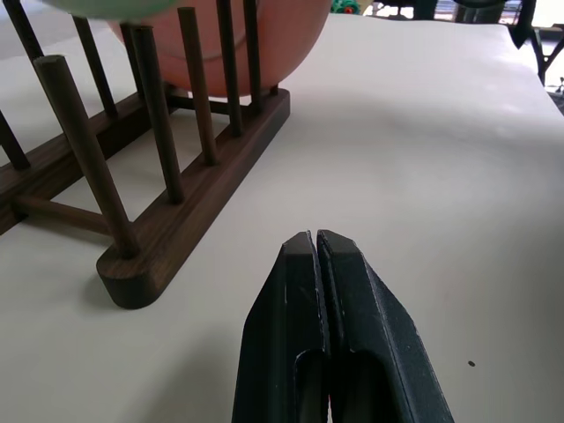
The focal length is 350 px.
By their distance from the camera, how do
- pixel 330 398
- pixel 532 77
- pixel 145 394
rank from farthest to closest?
1. pixel 532 77
2. pixel 145 394
3. pixel 330 398

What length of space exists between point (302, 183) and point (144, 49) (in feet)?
0.34

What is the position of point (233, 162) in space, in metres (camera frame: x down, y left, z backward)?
(-0.026, 0.025, -0.176)

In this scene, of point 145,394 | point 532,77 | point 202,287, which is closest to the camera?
point 145,394

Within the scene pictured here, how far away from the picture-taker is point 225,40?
16.4 centimetres

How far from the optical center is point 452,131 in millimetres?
239

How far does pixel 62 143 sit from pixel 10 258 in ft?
0.24

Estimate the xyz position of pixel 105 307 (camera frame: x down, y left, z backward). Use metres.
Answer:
(0.035, 0.066, -0.128)

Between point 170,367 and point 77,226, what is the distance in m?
0.08

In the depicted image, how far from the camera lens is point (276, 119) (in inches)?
8.73

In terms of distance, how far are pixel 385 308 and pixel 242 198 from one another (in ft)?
0.40

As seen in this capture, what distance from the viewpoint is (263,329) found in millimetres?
63

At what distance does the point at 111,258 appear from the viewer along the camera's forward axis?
124 mm

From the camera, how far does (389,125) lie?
24.4 centimetres

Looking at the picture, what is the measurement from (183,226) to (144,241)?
0.63 inches

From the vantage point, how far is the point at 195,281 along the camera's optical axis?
0.14 meters

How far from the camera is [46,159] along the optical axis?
0.577 feet

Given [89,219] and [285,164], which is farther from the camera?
[285,164]

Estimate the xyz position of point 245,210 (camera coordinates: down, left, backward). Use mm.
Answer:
(-1, 18, -171)

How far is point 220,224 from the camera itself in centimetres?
16.3

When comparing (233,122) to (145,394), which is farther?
(233,122)

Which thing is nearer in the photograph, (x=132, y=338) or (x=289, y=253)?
(x=289, y=253)

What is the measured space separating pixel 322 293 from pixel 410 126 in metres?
0.21
